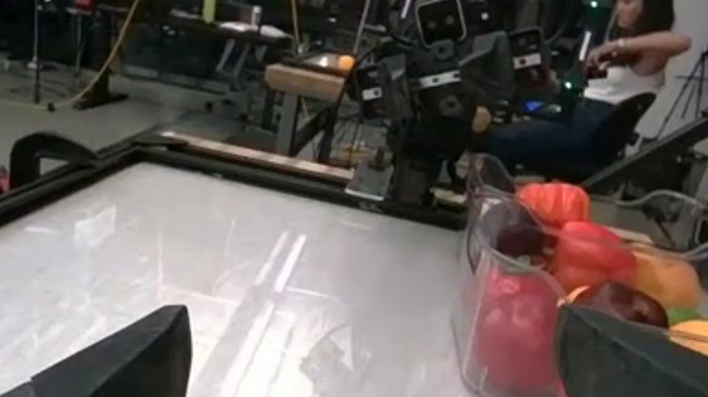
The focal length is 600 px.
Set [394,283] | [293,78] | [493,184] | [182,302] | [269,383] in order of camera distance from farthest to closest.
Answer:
[293,78]
[493,184]
[394,283]
[182,302]
[269,383]

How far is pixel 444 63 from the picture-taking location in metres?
0.595

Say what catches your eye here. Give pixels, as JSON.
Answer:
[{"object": "person", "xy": [635, 34]}]

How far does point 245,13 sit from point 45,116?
1.531 m

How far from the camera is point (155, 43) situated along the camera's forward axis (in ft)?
14.654

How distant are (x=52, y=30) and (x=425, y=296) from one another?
180.66 inches

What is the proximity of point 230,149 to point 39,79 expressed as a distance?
4.248 metres

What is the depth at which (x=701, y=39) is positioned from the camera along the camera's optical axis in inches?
178.49

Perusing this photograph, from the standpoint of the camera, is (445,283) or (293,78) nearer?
(445,283)

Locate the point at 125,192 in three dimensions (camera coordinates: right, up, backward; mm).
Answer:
(-260, 7, -662)

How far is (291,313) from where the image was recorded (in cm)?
47.8

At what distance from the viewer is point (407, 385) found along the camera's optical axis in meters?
0.412

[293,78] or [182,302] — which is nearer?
[182,302]

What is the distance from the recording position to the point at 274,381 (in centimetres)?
38.6

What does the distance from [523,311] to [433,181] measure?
1.209 ft

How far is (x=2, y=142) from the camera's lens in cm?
335.3

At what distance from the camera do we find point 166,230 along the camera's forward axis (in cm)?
58.3

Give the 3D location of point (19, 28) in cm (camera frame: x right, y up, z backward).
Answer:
(-250.3, 127.0, -435.0)
